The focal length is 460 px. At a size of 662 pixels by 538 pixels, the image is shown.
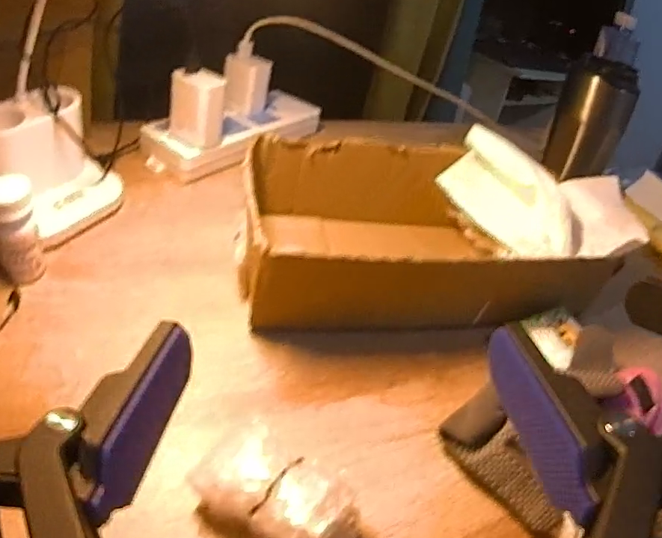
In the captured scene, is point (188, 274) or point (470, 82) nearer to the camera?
point (188, 274)

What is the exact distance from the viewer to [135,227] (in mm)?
308

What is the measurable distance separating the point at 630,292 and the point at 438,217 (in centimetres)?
23.3

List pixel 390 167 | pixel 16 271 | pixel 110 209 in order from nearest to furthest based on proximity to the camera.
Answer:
pixel 16 271 → pixel 110 209 → pixel 390 167

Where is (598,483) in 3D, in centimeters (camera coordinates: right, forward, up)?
(4.7, 6.6, -4.0)

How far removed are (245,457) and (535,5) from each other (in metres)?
1.954

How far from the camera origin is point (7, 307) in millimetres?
220

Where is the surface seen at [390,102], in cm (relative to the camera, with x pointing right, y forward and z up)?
(13.7, 99.1, 37.9)

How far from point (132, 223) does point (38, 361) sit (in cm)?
13.5

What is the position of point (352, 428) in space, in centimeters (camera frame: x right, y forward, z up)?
(1.1, 22.8, -8.3)

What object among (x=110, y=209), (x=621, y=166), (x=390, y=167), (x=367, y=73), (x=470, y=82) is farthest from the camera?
(x=621, y=166)

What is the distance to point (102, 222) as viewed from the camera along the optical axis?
30.3 cm

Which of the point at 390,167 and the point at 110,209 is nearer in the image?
the point at 110,209

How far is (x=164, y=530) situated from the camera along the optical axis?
16.4cm

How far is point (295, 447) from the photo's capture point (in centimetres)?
21.3

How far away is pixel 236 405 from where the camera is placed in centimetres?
22.4

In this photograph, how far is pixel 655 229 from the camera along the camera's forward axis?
1.366 ft

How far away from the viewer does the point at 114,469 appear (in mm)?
72

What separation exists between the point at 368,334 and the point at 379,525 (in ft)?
0.403

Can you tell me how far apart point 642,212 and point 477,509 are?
0.395 m

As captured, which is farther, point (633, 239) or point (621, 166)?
point (621, 166)

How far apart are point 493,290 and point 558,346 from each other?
0.192 ft

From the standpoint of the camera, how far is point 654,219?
16.21 inches
